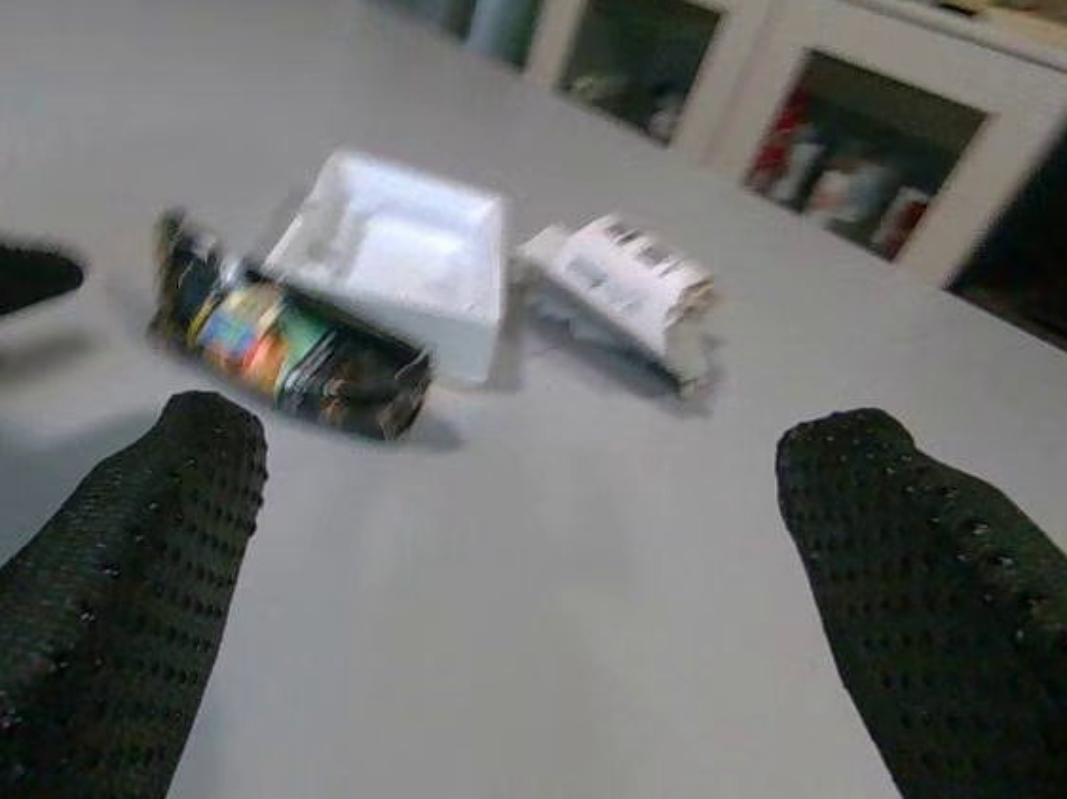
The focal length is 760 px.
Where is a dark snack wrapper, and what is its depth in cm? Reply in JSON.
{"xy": [333, 371], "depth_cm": 27.6}
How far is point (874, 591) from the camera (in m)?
0.08
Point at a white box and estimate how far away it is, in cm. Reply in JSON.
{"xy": [401, 245], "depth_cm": 41.9}
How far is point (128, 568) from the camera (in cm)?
6.5
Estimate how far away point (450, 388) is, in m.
0.33
